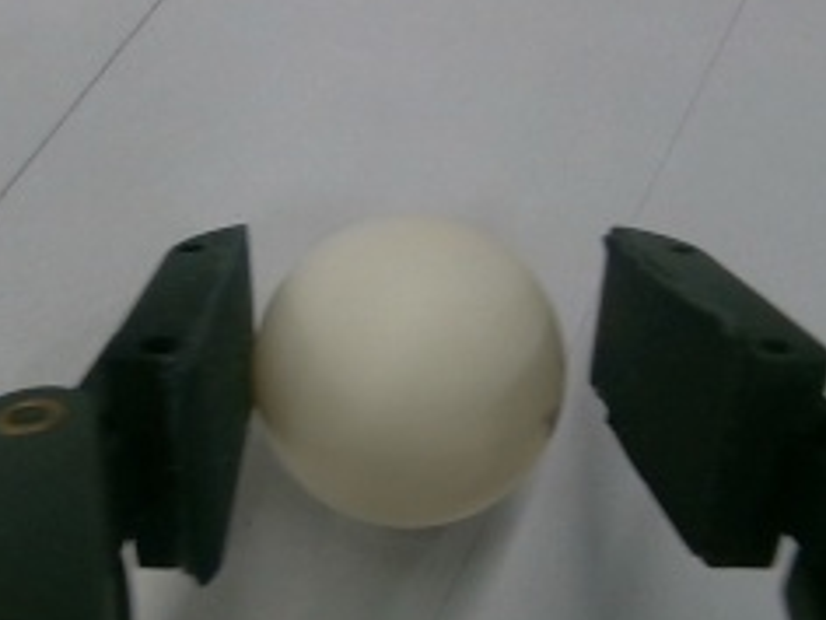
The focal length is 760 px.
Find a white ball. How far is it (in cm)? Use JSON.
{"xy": [411, 345], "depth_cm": 9.0}
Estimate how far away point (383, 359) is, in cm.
9.0
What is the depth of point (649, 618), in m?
0.12
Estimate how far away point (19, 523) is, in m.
0.06
